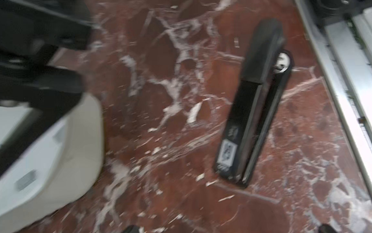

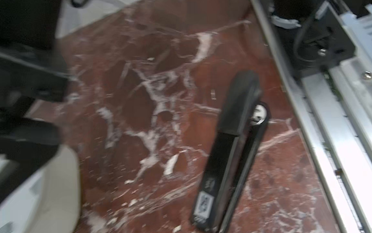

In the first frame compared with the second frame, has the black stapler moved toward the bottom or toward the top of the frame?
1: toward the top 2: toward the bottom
1

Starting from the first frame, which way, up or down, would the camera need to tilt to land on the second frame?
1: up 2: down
1

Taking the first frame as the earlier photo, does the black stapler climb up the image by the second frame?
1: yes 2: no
2

